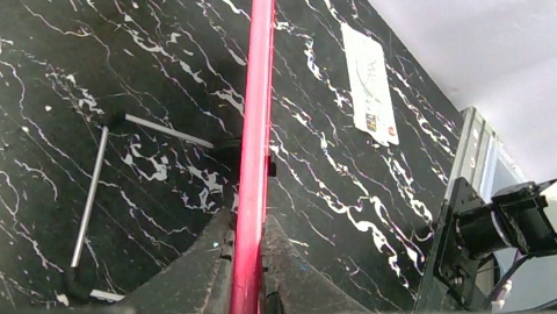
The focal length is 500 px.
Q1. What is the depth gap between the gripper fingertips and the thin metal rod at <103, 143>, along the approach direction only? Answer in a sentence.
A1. Ignoring sideways offset, the thin metal rod at <103, 143> is ahead of the fingertips along the gripper's axis by 19 cm.

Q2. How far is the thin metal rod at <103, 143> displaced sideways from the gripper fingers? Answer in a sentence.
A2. Taken left-right from the claw, the thin metal rod at <103, 143> is located 12 cm to the left.

